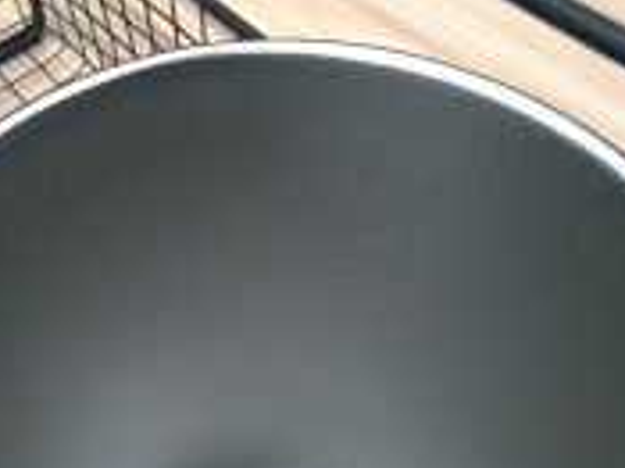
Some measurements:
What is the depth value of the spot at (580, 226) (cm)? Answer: 8.0 centimetres.
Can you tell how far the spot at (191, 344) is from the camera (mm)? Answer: 97 millimetres.
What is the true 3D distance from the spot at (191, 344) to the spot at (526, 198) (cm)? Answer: 4.3 centimetres.
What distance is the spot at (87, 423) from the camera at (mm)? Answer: 92 millimetres.
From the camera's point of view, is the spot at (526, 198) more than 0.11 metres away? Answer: No.
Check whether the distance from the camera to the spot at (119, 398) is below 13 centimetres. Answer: Yes.
